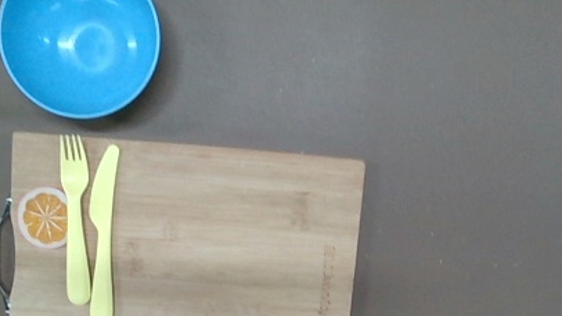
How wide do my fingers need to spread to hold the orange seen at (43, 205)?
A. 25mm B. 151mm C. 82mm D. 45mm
D
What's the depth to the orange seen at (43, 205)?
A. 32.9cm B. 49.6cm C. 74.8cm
B
